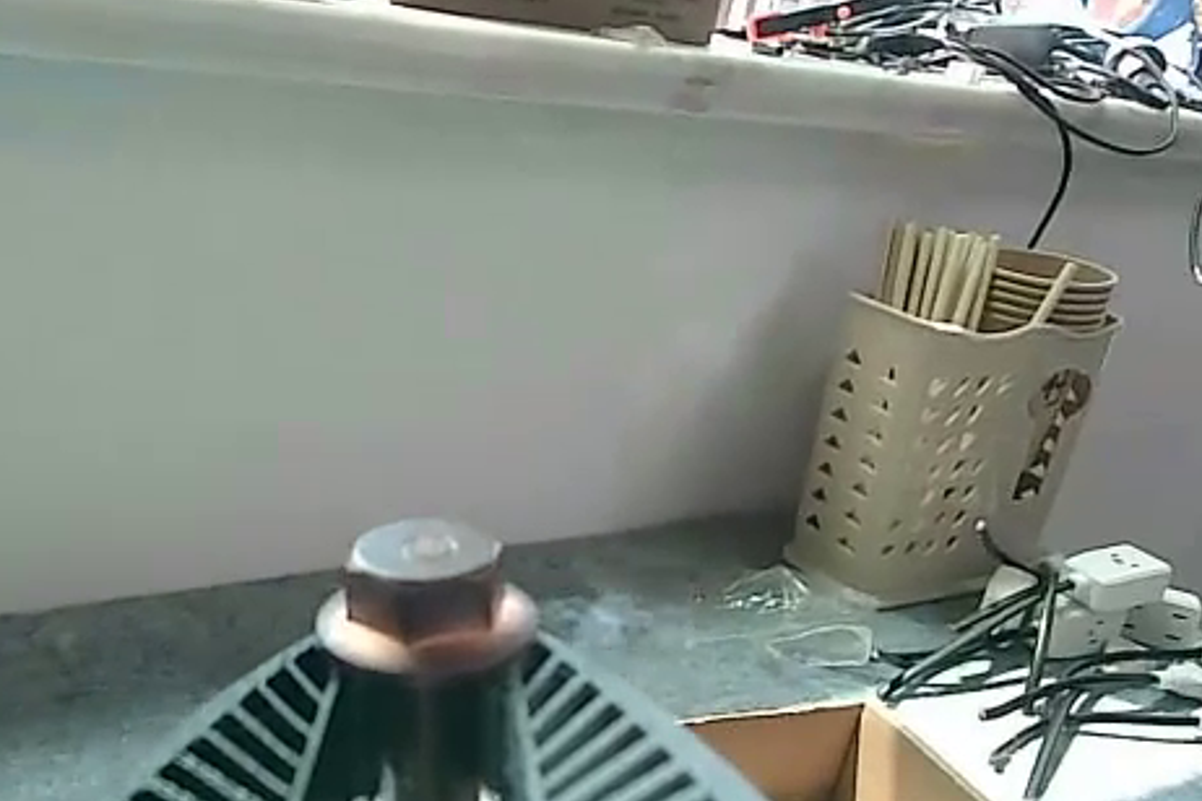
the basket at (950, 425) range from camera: 60.0 cm.
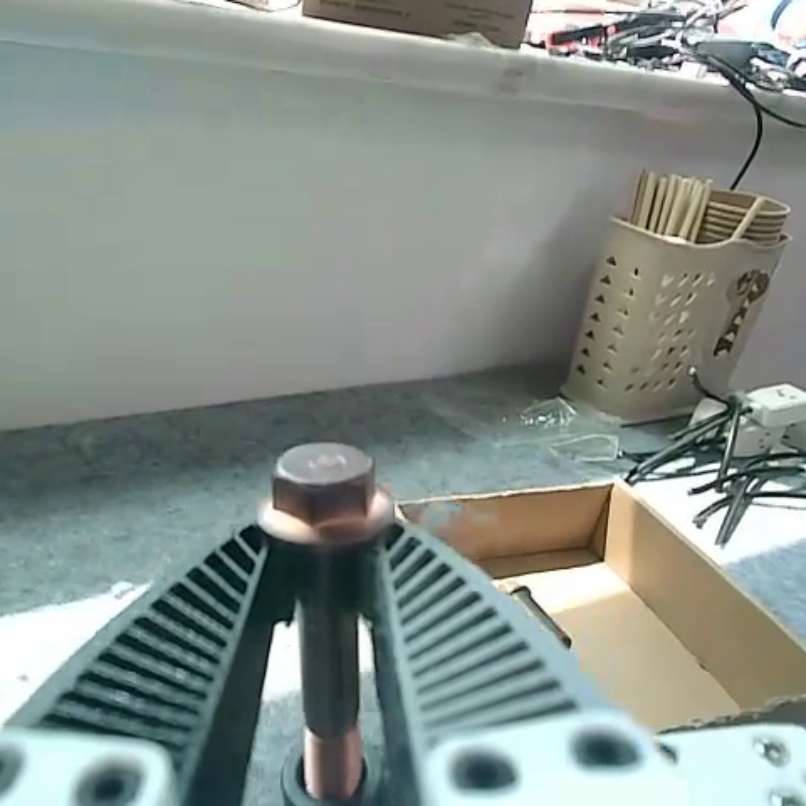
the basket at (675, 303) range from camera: 58.0 cm.
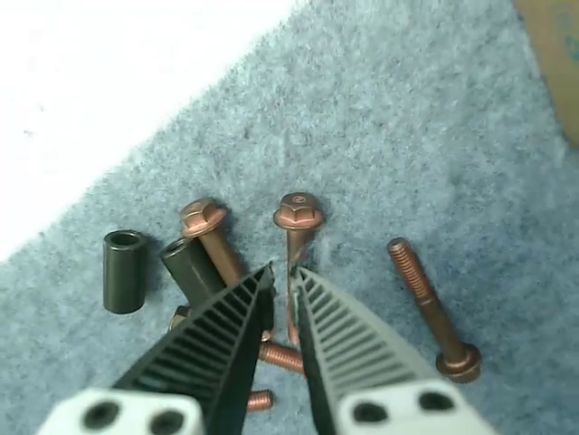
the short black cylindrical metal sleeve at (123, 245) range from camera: 18.5 cm.
